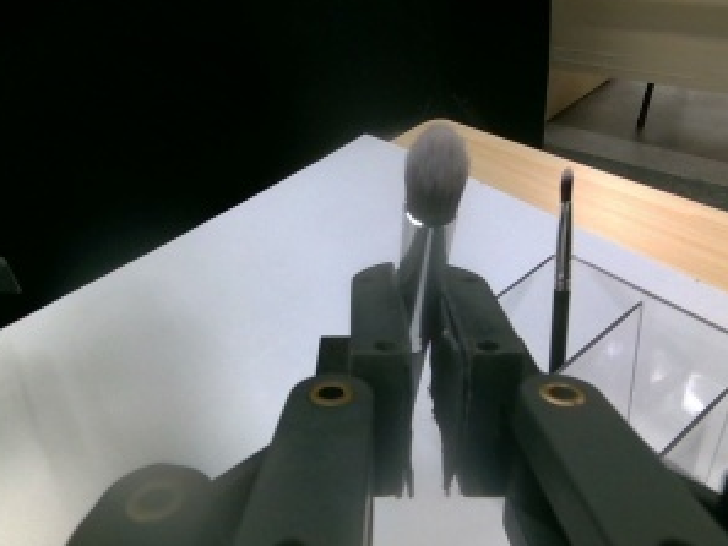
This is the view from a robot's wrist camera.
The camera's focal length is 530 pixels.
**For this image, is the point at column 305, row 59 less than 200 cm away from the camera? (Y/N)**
Y

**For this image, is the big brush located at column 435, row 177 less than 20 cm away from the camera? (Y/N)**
Y

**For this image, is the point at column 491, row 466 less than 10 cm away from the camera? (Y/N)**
Y

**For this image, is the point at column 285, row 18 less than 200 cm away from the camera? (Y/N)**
Y

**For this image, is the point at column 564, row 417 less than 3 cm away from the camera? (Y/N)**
N

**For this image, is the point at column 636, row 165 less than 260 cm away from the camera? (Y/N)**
Y

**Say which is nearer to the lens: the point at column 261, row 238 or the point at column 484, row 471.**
the point at column 484, row 471

